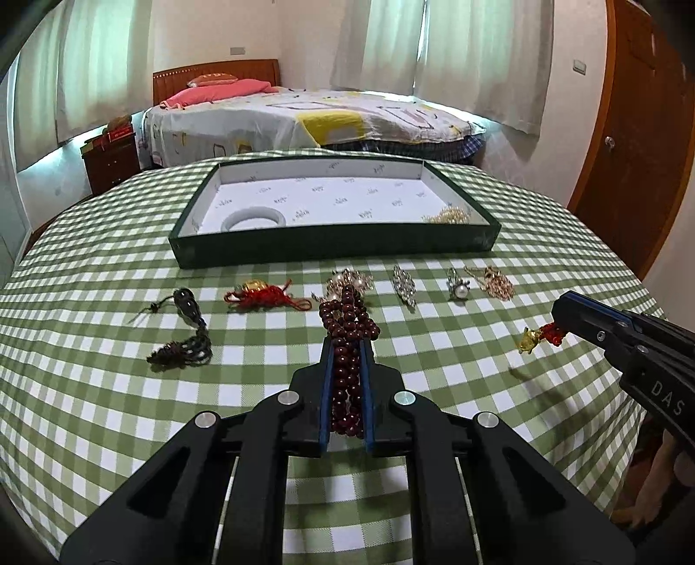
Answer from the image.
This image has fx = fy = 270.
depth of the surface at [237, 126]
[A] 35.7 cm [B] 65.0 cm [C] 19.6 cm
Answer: B
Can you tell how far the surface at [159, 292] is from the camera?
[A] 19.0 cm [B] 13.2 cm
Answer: A
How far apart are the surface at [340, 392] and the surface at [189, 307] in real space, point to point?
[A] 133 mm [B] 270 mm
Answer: A
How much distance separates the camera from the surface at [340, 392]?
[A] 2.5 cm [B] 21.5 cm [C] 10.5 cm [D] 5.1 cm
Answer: C
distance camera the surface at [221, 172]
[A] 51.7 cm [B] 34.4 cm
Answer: B
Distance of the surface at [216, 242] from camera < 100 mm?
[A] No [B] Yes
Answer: A
